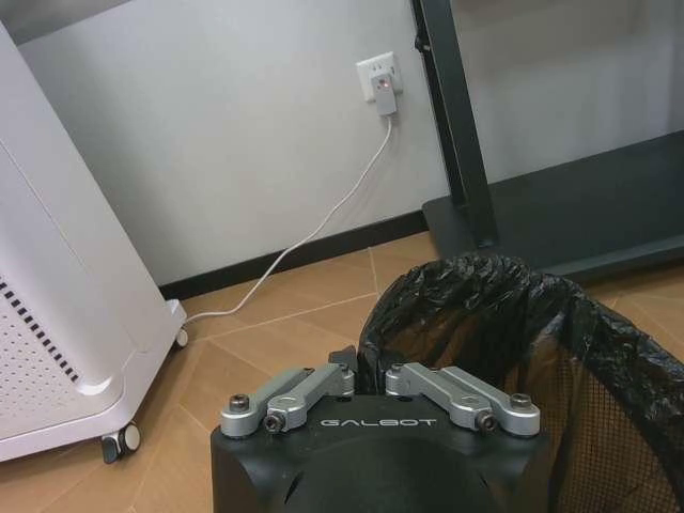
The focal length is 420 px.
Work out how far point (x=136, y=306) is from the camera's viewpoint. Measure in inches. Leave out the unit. 30.5
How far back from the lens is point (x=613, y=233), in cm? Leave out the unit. 67.5
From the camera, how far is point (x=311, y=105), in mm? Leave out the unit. 943
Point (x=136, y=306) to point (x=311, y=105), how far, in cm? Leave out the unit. 56.1
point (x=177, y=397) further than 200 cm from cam no
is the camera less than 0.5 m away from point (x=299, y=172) no
